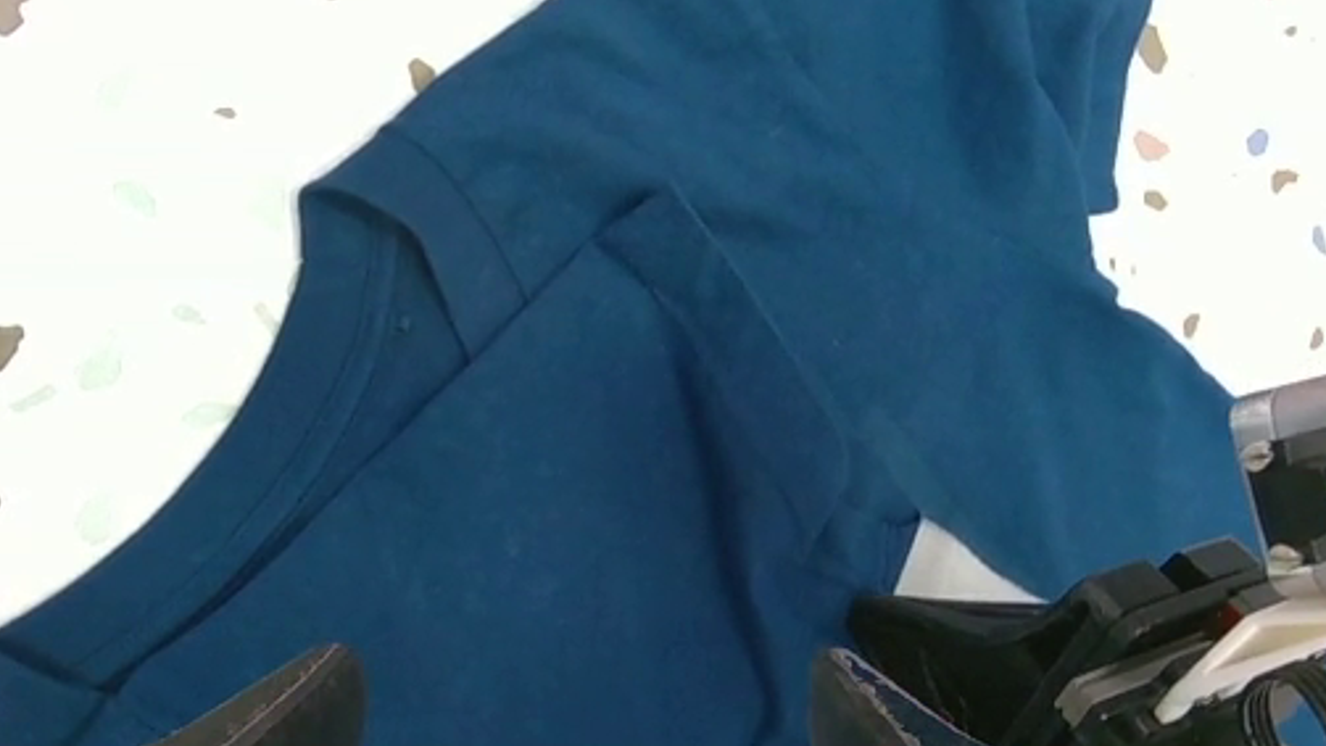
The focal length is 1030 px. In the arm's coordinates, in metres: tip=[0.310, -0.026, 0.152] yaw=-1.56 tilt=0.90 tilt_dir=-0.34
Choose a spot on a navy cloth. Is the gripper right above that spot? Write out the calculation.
Navy cloth: at (713, 291)
Going straight down, the gripper lands at: (391, 580)
Gap right in the image ≈ 0.097 m
Gap up in the image ≈ 0.086 m
Image right, in the arm's axes = (cos(yaw), sin(yaw)) = (cos(-1.56), sin(-1.56)) = (0.011, -1.000)
Image up, in the arm's axes = (-sin(yaw), cos(yaw)) = (1.000, 0.011)
Move = gap right × image right + gap up × image up = 0.097 × (0.011, -1.000) + 0.086 × (1.000, 0.011) = (0.087, -0.096) m
New position = tip + move = (0.310, -0.026) + (0.087, -0.096) = (0.397, -0.122) m
Distance to move = √(0.087² + (-0.096)²) = 0.130 m
Lined up (within 0.02 m)? 0.130 ≥ 0.02, so no
